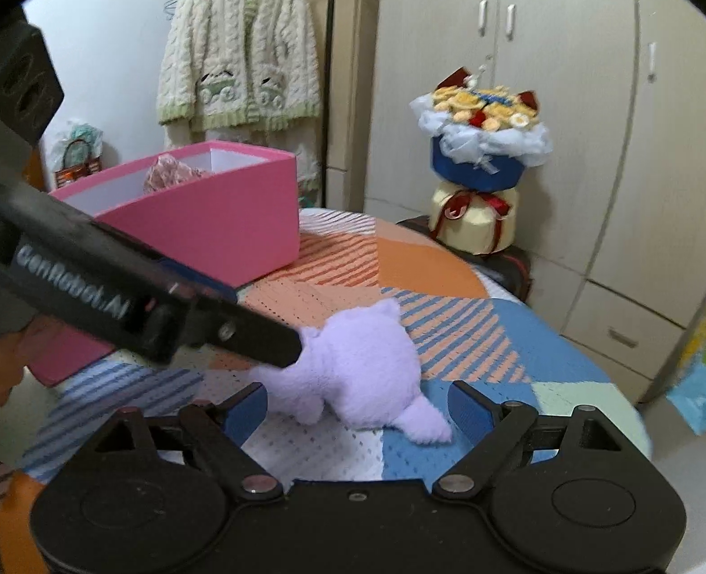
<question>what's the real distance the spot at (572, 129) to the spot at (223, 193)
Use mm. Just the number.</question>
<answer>762</answer>
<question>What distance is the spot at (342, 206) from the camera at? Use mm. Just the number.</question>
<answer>1282</answer>
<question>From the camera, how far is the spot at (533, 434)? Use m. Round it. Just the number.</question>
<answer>0.08</answer>
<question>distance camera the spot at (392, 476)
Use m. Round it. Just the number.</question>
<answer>0.16</answer>
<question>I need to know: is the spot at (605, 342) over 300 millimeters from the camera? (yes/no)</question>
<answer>Yes</answer>
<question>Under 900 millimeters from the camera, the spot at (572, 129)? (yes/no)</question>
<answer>Yes</answer>
